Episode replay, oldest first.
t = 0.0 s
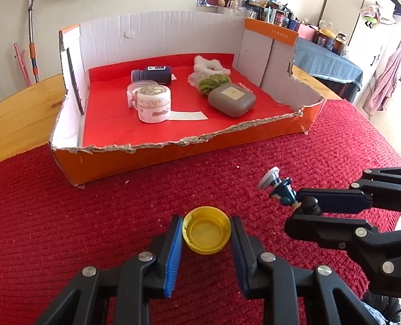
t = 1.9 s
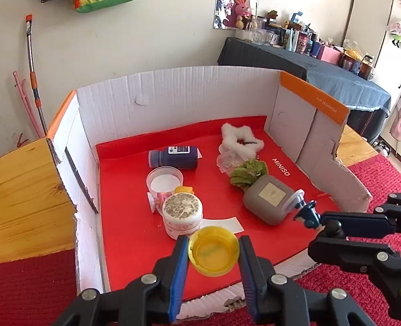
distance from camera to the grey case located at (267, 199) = 7.6 inches
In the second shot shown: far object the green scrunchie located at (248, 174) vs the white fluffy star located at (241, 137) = the white fluffy star
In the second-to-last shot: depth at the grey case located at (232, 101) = 8.1 inches
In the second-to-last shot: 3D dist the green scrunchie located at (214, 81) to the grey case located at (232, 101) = 1.8 inches
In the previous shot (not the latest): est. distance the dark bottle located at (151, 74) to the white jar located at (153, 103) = 3.7 inches
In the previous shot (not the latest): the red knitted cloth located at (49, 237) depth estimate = 4.2 inches
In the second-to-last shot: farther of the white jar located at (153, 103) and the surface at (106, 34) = the surface at (106, 34)
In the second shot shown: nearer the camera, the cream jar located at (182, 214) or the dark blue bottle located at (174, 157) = the cream jar
